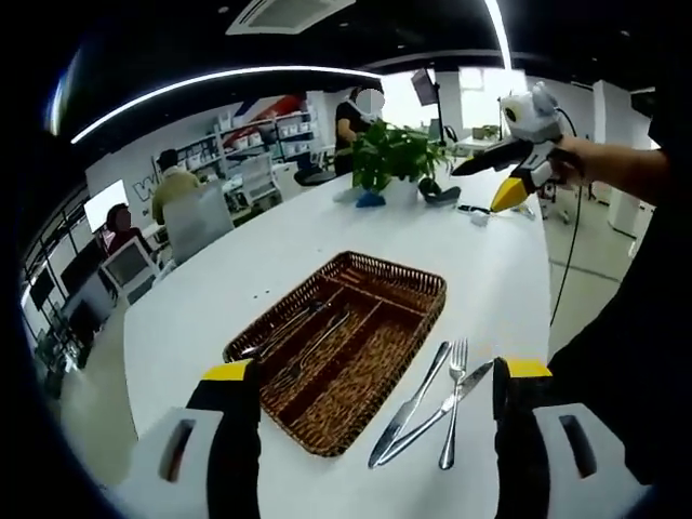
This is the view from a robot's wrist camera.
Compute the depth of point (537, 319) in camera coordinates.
33.1 centimeters.

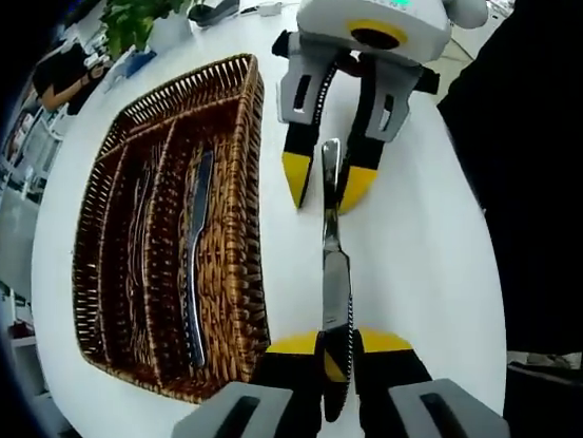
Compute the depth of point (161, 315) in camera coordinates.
15.4 centimeters.

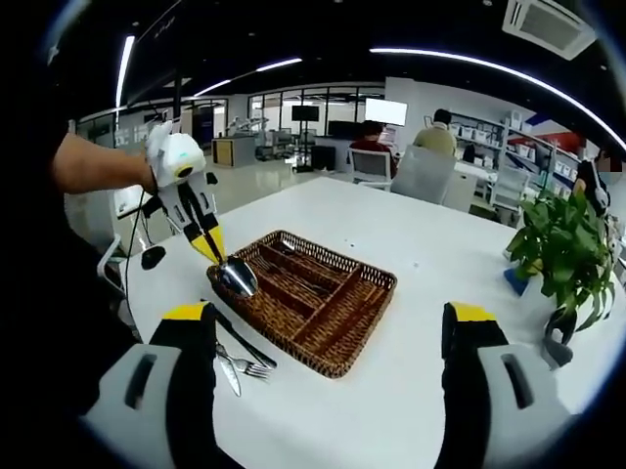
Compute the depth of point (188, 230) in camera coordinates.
23.7 centimeters.

